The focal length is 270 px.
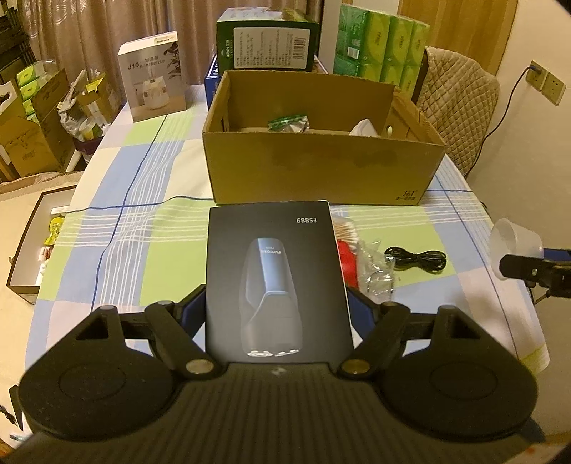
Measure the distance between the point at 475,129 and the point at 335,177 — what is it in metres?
0.842

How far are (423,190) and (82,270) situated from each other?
537 mm

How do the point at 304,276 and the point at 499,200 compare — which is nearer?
the point at 304,276

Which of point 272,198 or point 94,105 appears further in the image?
point 94,105

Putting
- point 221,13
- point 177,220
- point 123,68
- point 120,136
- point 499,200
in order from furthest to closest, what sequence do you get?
point 221,13 > point 499,200 > point 120,136 > point 123,68 > point 177,220

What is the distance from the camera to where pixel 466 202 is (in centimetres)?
43.0

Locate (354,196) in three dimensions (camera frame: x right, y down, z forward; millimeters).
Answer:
(114, -45, 389)

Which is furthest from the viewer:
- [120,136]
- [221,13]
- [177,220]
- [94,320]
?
[221,13]

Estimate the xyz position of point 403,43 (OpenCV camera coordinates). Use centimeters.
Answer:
(30.4, -44.5, 48.2)

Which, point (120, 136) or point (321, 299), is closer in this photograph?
point (321, 299)

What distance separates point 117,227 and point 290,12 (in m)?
0.597

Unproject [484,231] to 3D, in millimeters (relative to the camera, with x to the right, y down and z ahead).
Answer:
(382, 10, 387)

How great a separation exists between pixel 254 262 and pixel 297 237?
3.0cm

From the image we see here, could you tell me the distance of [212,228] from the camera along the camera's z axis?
157 millimetres

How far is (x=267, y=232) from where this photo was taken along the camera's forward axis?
15.5cm

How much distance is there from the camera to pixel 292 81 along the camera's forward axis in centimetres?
43.7

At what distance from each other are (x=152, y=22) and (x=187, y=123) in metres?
1.115

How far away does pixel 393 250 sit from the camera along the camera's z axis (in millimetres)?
333

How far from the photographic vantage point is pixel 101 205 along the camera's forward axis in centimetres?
38.0

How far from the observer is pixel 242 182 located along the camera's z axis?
0.357m

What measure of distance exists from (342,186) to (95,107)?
3.462 ft

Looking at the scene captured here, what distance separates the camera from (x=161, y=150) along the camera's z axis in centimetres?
47.0

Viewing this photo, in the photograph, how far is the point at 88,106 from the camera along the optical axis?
0.813 m
